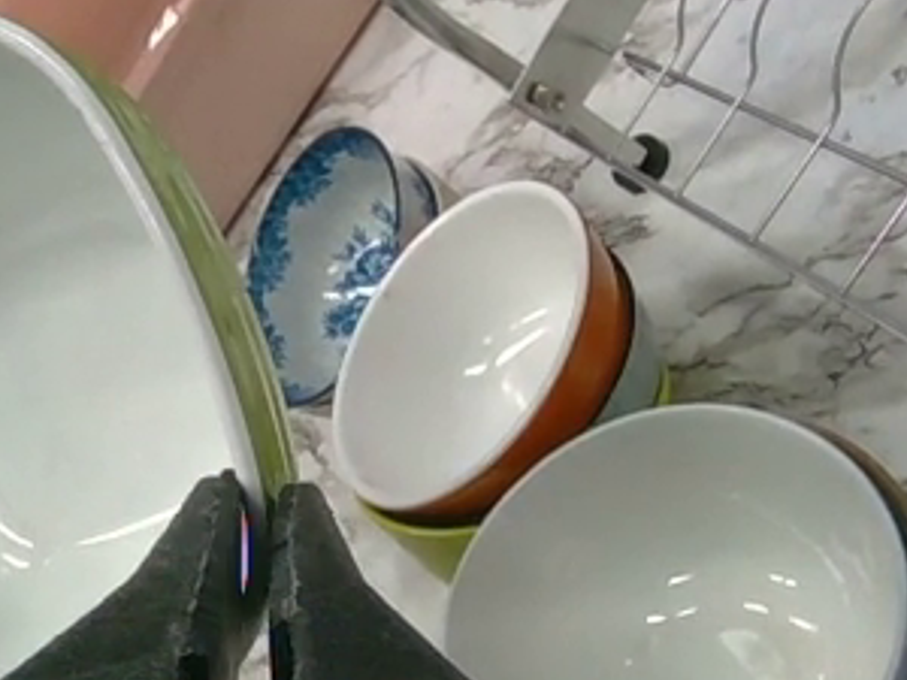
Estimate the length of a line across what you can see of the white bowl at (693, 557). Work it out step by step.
True span ≈ 11.2 cm
Edge pixels: (467, 559), (905, 559)
Span in pixels = 905 − 467 = 438 px
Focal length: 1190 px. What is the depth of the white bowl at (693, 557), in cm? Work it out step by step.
Distance from the camera = focal length × true span ÷ span in pixels = 1190 × 11.2 ÷ 438 = 30.4 cm
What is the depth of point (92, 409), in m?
0.20
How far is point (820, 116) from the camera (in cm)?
41.5
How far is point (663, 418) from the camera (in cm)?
32.2
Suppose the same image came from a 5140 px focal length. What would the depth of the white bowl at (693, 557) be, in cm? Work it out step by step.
Distance from the camera = focal length × true span ÷ span in pixels = 5140 × 11.2 ÷ 438 = 131.4 cm
